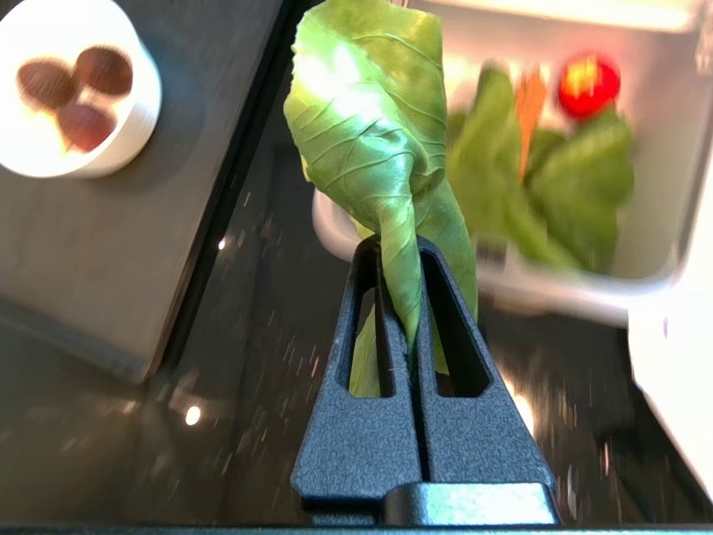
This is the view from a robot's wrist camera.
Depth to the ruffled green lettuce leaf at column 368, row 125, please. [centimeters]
about 8.4 centimeters

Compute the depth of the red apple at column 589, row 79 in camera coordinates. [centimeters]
about 25.1 centimeters

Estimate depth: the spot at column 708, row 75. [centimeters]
about 17.8 centimeters

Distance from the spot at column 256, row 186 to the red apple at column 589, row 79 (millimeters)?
about 201 millimeters

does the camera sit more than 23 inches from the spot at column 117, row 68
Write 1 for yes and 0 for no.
0

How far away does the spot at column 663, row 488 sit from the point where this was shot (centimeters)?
about 25.5 centimeters

